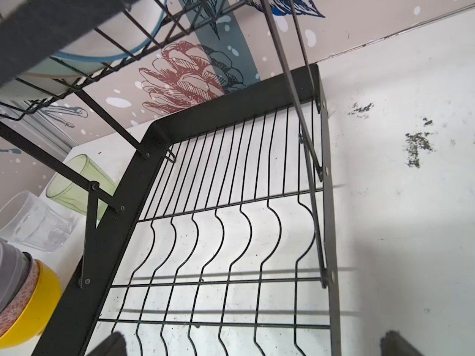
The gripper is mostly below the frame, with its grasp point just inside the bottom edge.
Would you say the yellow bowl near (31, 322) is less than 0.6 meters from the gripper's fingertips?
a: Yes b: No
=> a: Yes
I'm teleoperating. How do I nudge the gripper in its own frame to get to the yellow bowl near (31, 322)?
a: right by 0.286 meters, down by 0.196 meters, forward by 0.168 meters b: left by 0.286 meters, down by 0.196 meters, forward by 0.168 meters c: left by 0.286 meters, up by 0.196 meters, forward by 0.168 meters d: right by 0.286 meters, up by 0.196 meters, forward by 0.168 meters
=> b: left by 0.286 meters, down by 0.196 meters, forward by 0.168 meters
